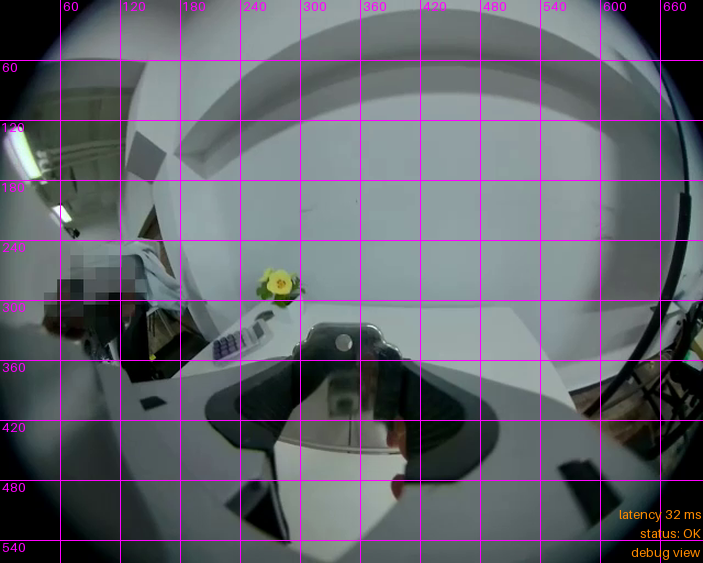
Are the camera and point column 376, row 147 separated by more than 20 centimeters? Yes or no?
yes
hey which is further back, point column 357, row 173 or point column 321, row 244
point column 321, row 244
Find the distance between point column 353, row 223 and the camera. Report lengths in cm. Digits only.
50.0
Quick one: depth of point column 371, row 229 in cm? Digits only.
49.0
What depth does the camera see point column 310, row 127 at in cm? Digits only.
41.3
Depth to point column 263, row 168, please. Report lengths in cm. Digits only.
51.0
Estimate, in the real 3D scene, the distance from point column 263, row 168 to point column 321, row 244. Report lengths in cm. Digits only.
37.4
